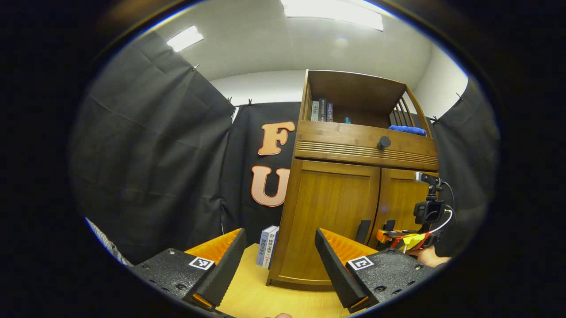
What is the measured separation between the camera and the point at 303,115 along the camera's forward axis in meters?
0.496

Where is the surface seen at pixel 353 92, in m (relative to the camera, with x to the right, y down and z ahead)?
(0.431, -0.473, 0.678)

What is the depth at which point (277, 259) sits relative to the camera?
341 mm

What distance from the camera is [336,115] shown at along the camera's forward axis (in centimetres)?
83.0

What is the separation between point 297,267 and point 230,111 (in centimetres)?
140.6

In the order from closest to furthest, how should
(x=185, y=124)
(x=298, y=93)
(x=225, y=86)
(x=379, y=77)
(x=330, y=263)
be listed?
(x=330, y=263), (x=379, y=77), (x=185, y=124), (x=298, y=93), (x=225, y=86)

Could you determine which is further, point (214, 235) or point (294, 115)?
point (294, 115)

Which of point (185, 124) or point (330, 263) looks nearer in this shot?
point (330, 263)

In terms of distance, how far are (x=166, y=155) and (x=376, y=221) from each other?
1002 millimetres

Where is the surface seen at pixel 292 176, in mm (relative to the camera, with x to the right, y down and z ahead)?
(32, 48, 403)

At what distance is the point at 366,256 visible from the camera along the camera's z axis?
6.8 cm

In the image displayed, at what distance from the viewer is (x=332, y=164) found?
0.388 meters

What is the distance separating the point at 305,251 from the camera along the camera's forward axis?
0.333 metres

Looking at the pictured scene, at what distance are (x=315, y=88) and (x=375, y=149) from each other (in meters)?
0.595

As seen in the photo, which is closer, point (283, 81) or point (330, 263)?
point (330, 263)

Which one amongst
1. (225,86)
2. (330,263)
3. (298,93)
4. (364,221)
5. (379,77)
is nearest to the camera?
(330,263)

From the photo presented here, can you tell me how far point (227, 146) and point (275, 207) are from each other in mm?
668

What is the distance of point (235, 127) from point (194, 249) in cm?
123.0

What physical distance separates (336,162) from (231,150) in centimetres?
90.3

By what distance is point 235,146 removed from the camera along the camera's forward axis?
3.649 ft

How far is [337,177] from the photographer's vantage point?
37.6cm

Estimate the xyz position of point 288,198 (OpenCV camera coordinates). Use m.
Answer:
(0.020, 0.116, 0.386)

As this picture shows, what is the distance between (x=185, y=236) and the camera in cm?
62.3
